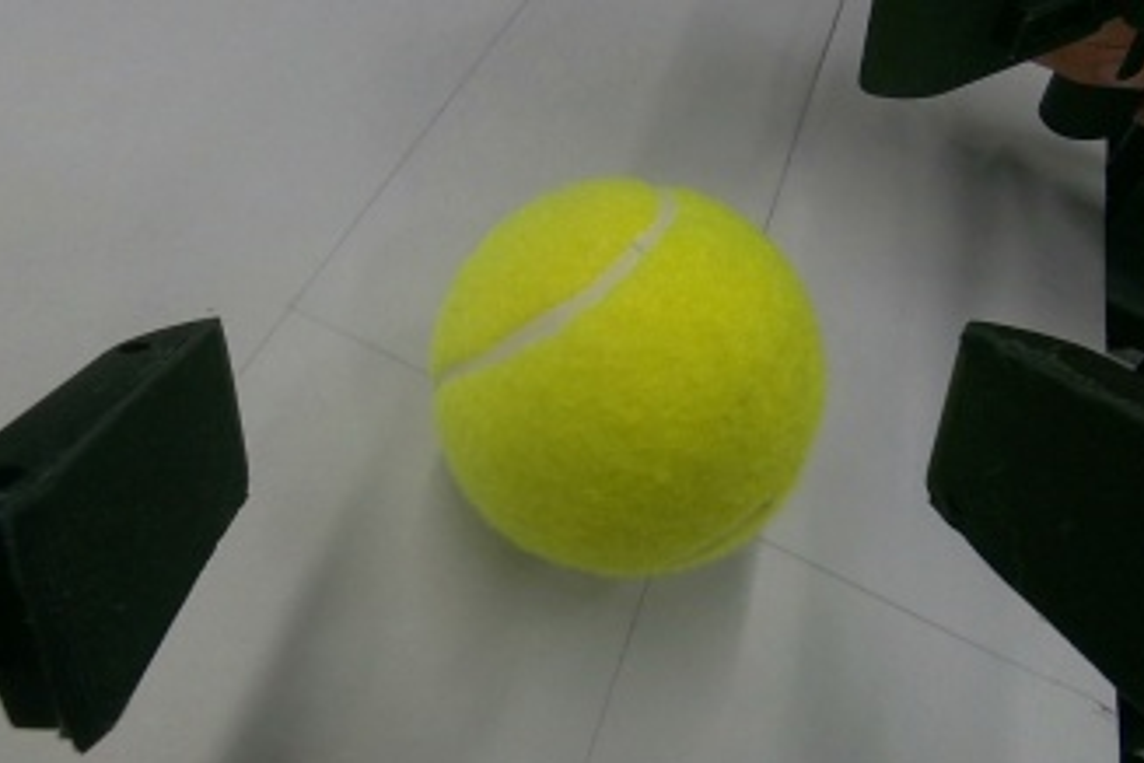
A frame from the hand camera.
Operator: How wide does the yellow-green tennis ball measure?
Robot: 0.061 meters
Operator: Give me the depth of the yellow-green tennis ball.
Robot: 0.105 meters
